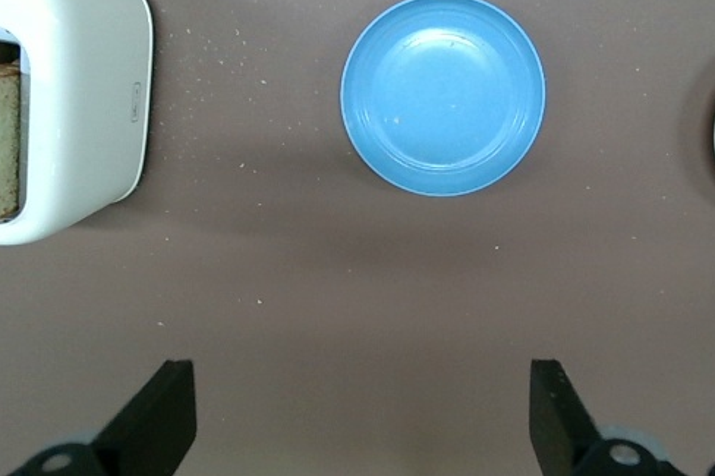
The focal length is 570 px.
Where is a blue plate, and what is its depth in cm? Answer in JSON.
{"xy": [443, 85], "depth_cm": 56.8}
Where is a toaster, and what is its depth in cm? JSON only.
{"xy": [62, 15], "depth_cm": 41.0}
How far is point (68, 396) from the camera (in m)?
0.65
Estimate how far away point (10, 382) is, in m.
0.64
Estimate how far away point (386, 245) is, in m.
0.61
